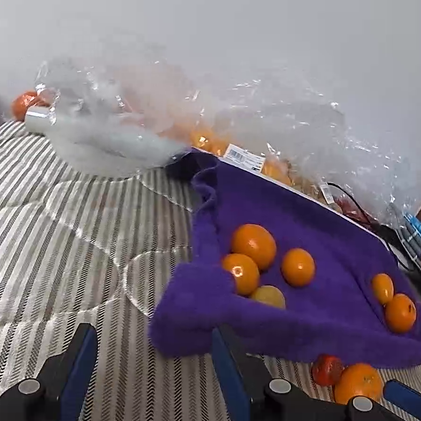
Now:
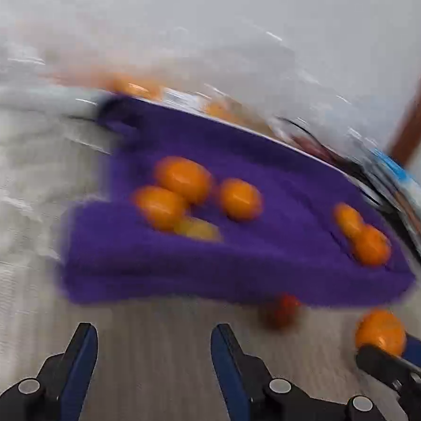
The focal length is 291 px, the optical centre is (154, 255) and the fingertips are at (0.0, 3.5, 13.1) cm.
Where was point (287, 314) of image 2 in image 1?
[328, 372]
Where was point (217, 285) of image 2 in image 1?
[279, 345]
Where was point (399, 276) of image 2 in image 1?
out of view
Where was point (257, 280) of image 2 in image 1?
[310, 343]
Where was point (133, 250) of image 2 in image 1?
[217, 313]
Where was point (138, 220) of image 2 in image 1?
[224, 286]
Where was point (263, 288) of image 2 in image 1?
[314, 350]
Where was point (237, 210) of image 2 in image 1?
[296, 276]
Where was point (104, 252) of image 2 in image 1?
[195, 313]
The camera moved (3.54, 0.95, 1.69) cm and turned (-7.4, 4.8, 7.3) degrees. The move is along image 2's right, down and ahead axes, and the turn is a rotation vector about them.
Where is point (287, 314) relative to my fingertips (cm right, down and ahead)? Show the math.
In image 1: (328, 372)
Lens distortion: too large to triangulate
Depth ~ 16.5 cm
Right of the camera ~ 8.3 cm
Down from the camera ~ 3.7 cm
From the fingertips = (right, down, depth) - fingertips = (8.3, 3.7, 16.5) - (0.0, 3.5, 13.1) = (8.3, 0.2, 3.4) cm
Between the fingers? no
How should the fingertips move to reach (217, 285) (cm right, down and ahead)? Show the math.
In image 1: (279, 345)
Lens distortion: too large to triangulate
Depth ~ 16.8 cm
Right of the camera = (x - centre x) * depth / focal length = (217 - 154) * 16.8 / 291 = 3.6 cm
Down from the camera = (y - centre y) * depth / focal length = (285 - 255) * 16.8 / 291 = 1.7 cm
From the fingertips = (right, down, depth) - fingertips = (3.6, 1.7, 16.8) - (0.0, 3.5, 13.1) = (3.6, -1.8, 3.7) cm
Between the fingers? no
